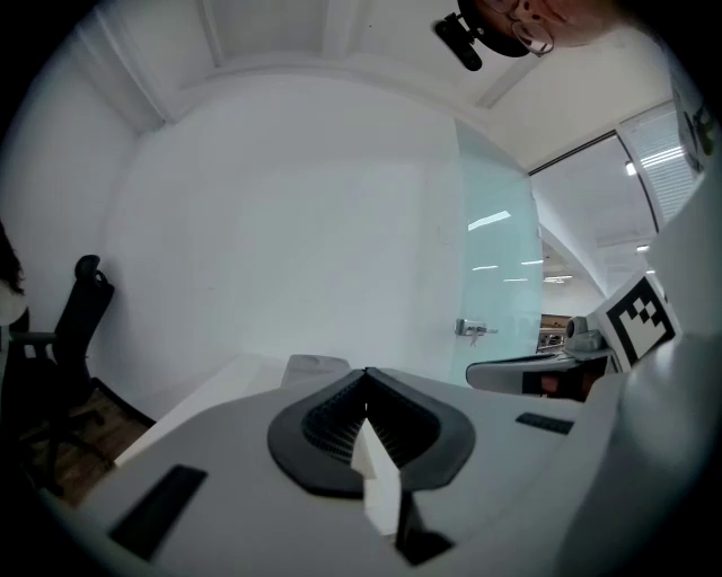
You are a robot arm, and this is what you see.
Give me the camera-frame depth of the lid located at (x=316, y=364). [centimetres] 48.9 centimetres
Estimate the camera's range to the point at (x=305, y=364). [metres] 0.474 metres
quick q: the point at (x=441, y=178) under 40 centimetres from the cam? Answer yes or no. no
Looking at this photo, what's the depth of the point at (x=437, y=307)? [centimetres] 78.3 centimetres
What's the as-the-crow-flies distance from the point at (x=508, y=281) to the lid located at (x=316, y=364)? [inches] 45.7 inches
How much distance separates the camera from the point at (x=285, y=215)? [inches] 25.7 inches
